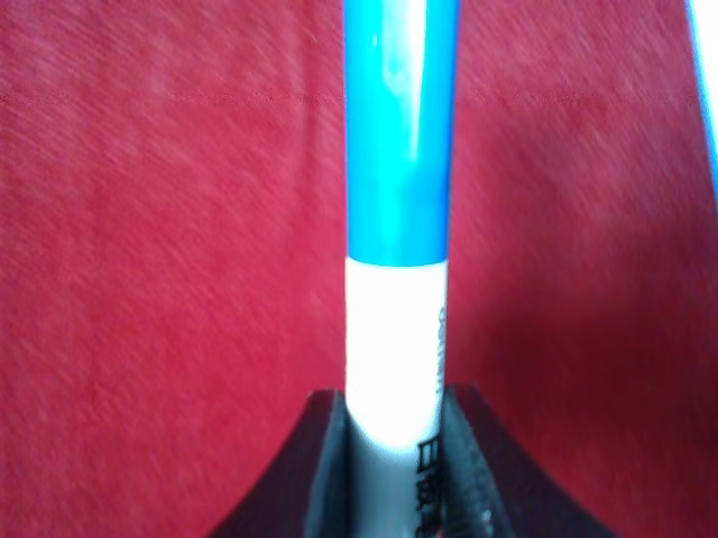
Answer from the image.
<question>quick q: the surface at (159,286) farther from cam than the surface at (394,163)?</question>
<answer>yep</answer>
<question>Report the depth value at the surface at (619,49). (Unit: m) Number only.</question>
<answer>0.219</answer>
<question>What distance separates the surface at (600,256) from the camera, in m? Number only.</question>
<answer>0.237</answer>
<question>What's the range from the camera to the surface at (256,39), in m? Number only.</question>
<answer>0.216</answer>
